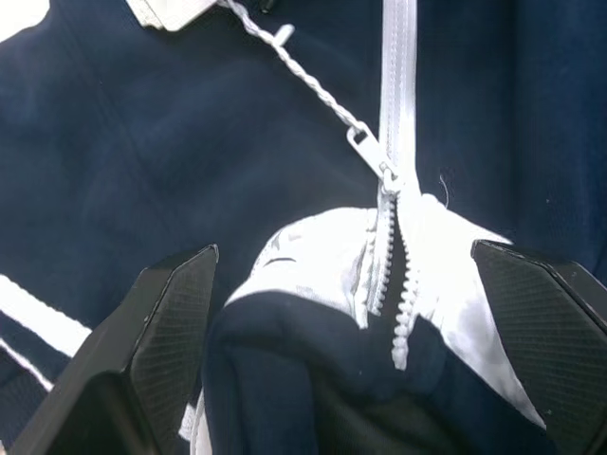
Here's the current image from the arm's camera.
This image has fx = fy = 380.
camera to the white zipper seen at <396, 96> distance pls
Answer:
Approximately 132 millimeters.
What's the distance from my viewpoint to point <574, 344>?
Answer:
I'd estimate 67 millimeters.
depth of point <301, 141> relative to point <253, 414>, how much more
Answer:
I'd say 45 millimeters.
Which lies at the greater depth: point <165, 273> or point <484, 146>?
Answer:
Point <484, 146> is further.
